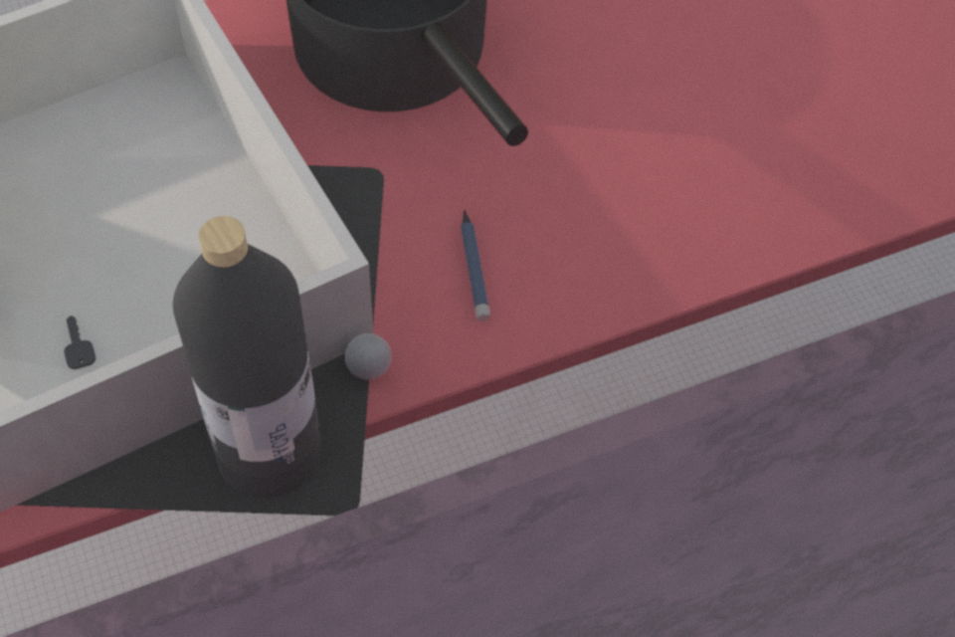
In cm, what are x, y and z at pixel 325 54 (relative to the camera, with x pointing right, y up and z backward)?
(-14.4, 25.1, -132.2)

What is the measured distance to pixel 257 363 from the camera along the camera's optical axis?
96.7 cm

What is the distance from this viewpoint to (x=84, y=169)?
131.8cm

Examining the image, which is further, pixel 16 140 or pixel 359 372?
pixel 16 140

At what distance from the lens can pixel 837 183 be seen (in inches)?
52.66

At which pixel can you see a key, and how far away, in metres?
(78,347), 1.210 metres

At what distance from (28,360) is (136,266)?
12.9 cm

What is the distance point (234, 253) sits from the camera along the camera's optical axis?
903 millimetres

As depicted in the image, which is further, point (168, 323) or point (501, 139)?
point (501, 139)

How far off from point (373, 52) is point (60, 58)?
0.300 meters

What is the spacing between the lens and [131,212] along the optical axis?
1293 mm

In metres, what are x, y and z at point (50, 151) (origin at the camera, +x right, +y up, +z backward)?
(-0.407, 0.159, -1.328)

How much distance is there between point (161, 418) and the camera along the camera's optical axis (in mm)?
1149

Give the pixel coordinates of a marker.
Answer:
[475,269]

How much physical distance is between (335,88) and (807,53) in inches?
19.01

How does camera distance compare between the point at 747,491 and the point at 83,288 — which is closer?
the point at 747,491

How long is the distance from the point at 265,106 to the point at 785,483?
0.557m

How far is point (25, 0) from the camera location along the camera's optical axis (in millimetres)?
2639

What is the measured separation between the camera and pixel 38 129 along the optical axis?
1.342 meters
